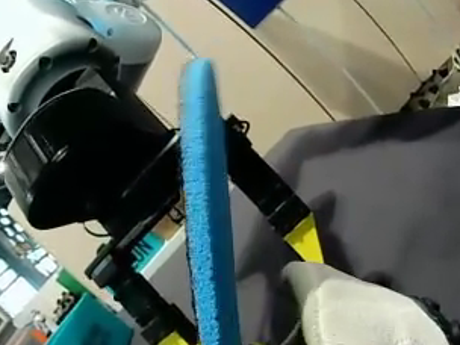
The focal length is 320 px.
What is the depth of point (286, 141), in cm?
83.3
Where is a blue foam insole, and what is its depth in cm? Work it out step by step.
Position in the image: (202, 127)
Endpoints: (192, 294), (234, 293)
Size in the image = sqrt((234 - 192)**2 + (294 - 293)**2) = 42 px
Physical size ~ 1.2 cm
Depth = focal length * physical size / size in the image = 320 * 1.2 / 42 = 9.1 cm
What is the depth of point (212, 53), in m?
1.848
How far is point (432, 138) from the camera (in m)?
0.295
